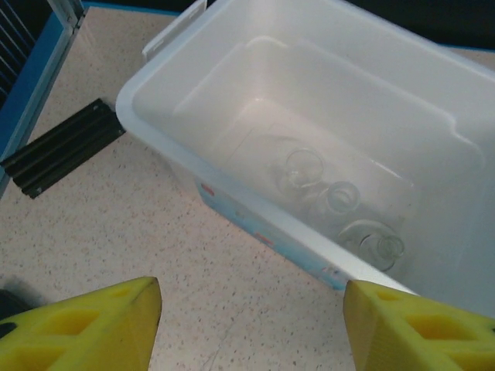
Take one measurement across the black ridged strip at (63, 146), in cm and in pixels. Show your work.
True size ≈ 6.3 cm
Endpoints: (51, 128), (77, 166)
Apparent size = √((77 - 51)² + (166 - 128)²) = 46 px
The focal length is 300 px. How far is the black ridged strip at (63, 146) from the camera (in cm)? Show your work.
Depth = focal length · true size / apparent size = 300 · 6.3 / 46 = 41.1 cm
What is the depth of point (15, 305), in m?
0.311
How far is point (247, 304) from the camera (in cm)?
34.2
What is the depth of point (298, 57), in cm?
36.4
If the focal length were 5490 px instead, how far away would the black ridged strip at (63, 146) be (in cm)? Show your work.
Depth = focal length · true size / apparent size = 5490 · 6.3 / 46 = 751.9 cm
